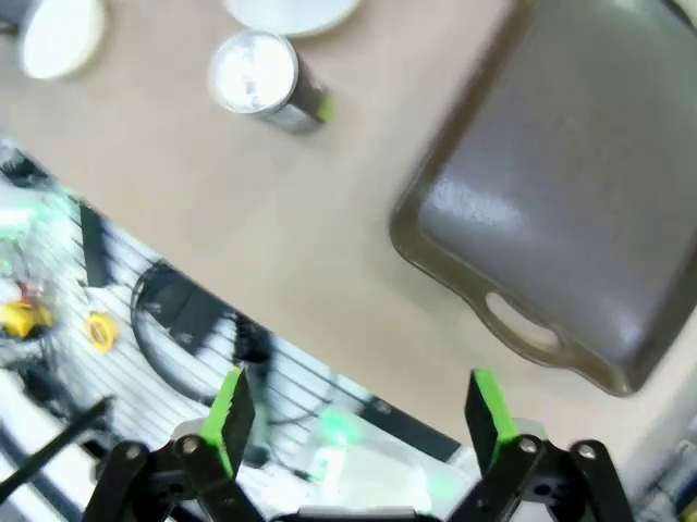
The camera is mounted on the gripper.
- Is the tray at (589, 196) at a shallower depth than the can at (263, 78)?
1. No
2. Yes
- 1.
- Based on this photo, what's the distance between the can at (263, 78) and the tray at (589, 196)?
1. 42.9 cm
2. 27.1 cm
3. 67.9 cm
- 2.
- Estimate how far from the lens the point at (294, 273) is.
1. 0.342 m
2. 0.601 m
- 1.
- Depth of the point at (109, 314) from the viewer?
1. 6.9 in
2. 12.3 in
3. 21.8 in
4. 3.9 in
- 3.
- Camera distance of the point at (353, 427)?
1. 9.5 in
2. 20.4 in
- 2.
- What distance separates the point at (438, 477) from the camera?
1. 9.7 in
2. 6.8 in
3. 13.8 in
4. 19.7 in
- 4.
